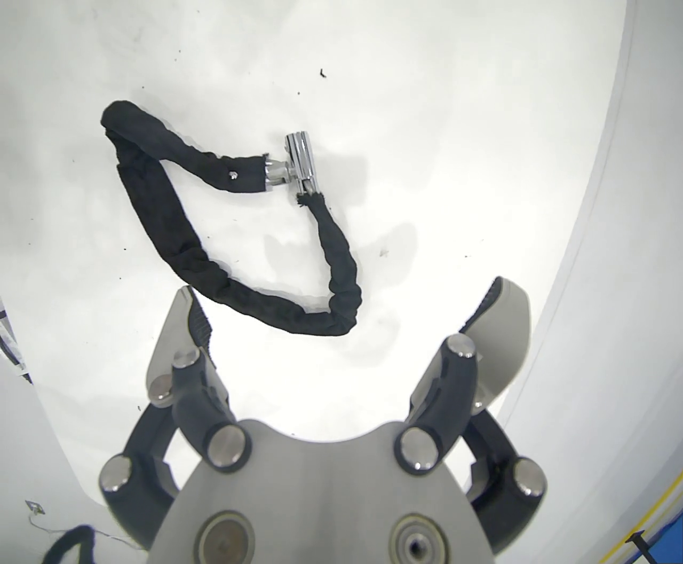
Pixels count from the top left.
Q1. In three-dimensional space, how far apart are point <284, 549> and point <190, 370> in m?
A1. approx. 0.056 m

Q2. Camera distance of point <592, 354> in m?
A2. approx. 1.010 m

Q3. Distance of point <571, 106> relative to point <489, 438> in m?
A3. approx. 0.276 m

Q4. Which object, point <190, 370> or point <284, 549>, has more distance to the camera?
A4. point <190, 370>

Q5. I need the actual distance from point <592, 354> to point <482, 125>, not the on-screen one. [m]
A5. approx. 1.402 m

Q6. Of the two, point <482, 125> and point <489, 438>, which is closest to the camera?
A6. point <489, 438>

Q7. What's the distance to point <149, 237> from the camera position in m?
A7. approx. 0.216 m

